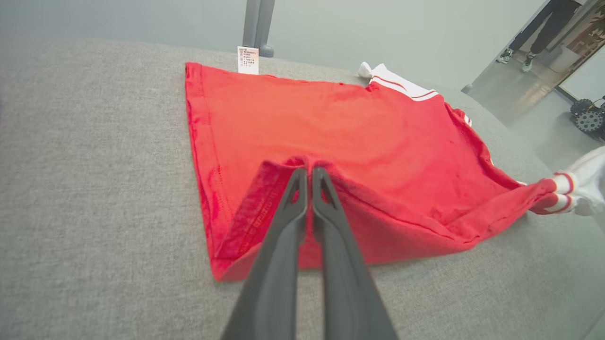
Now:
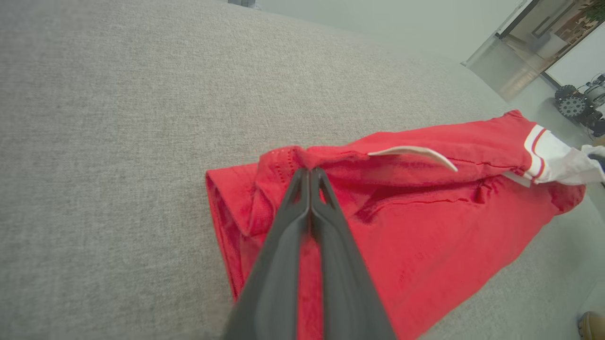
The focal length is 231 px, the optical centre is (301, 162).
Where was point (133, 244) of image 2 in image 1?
[169, 278]
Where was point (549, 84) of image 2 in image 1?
[564, 98]
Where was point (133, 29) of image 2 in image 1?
[165, 91]
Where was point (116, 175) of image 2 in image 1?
[156, 222]
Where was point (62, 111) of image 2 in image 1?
[113, 168]
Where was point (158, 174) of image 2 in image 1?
[187, 220]
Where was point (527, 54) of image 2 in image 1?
[539, 68]
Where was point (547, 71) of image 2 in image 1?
[561, 85]
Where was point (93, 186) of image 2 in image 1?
[138, 231]
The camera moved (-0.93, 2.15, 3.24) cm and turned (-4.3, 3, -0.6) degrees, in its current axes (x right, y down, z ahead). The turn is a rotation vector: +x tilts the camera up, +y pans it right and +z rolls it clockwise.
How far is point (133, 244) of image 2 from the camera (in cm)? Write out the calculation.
Match in image 1: (169, 278)
Lens distortion: small
Corrected for the turn = (169, 278) rotated by (4.3, -3, 0.6) degrees = (156, 259)
Shift in x = 156 − 133 = 23 px
Pixels from centre = 156 − 301 = -145 px
Depth = (focal length × move right − pixels from centre × move ahead) ÷ shift = (231 × (-0.93) − (-145) × 3.24) ÷ 23 = (-214.83 − (-469.8)) ÷ 23 = 254.97 ÷ 23 = 11.1 cm
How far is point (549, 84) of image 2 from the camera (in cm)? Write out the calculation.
Match in image 1: (564, 98)
Lens distortion: too large to triangulate
Depth by eye ≈ 294.5 cm
